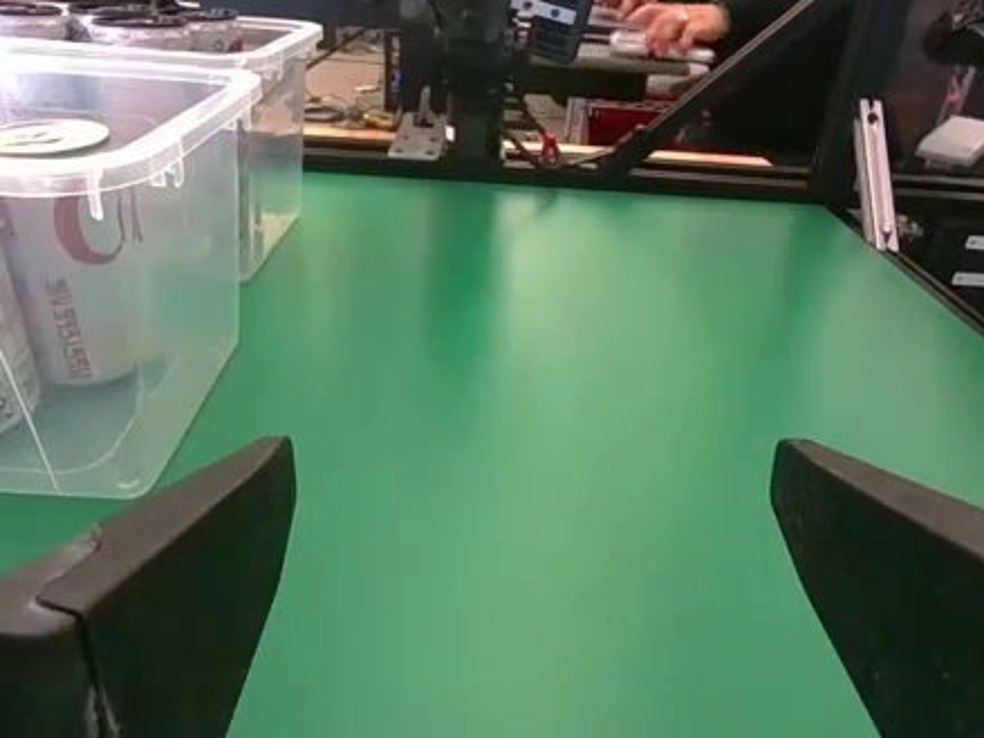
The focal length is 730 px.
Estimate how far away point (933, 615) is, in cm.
7.5
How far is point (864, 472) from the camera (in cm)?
9.1
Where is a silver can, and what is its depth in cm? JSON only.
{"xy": [160, 32], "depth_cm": 43.0}
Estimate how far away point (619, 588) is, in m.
0.277
